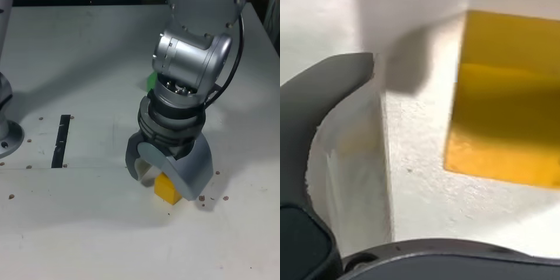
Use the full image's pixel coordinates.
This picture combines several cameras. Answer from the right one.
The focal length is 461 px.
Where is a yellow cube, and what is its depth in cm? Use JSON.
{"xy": [520, 98], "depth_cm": 12.8}
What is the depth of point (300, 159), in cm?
8.3
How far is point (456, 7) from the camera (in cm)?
15.9
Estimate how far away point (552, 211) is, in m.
0.199
